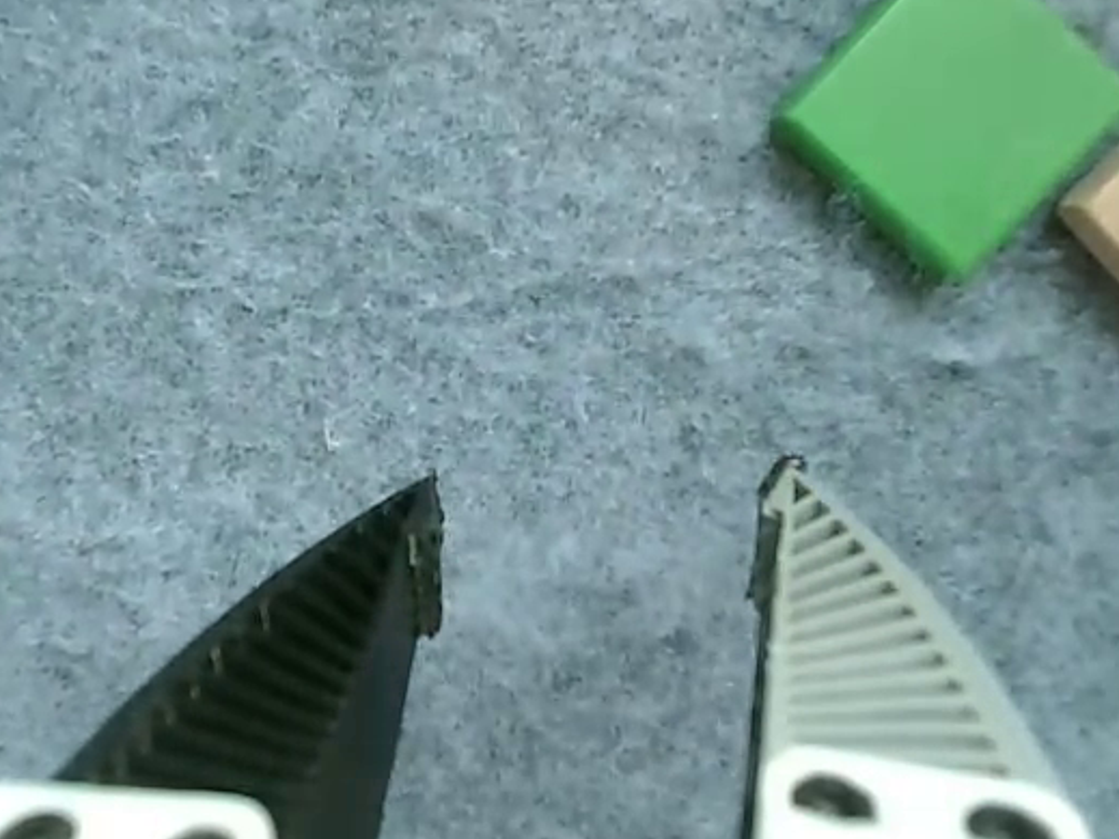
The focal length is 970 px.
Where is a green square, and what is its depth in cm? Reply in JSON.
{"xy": [951, 93], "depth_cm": 13.2}
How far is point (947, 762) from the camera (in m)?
0.078
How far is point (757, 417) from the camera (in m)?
0.148
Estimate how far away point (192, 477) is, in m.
0.153
